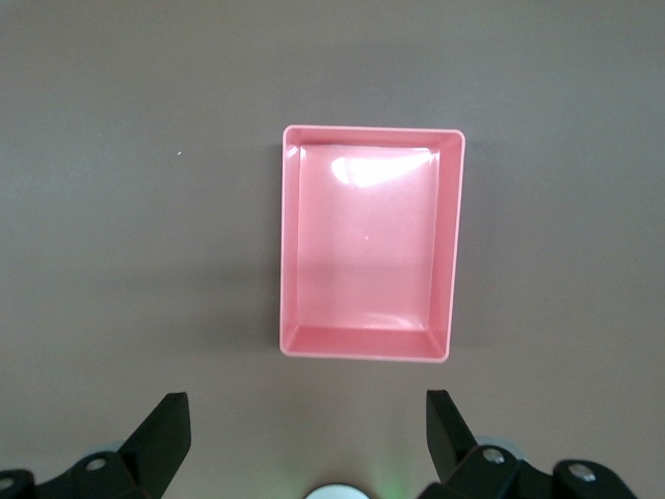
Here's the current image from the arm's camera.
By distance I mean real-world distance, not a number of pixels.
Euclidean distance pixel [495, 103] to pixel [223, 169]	16.9 in.
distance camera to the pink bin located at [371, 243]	25.5 in.
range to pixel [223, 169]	25.1 in.
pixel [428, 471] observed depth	27.7 in.
